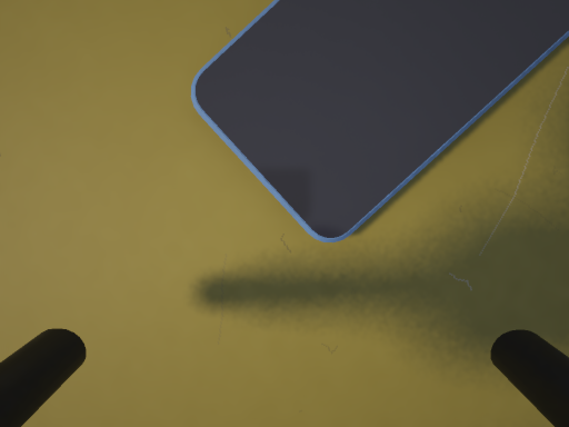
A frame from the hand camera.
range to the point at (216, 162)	111 mm
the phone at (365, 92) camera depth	103 mm
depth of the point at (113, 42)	107 mm
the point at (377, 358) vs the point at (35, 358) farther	the point at (377, 358)
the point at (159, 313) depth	114 mm
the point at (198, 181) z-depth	111 mm
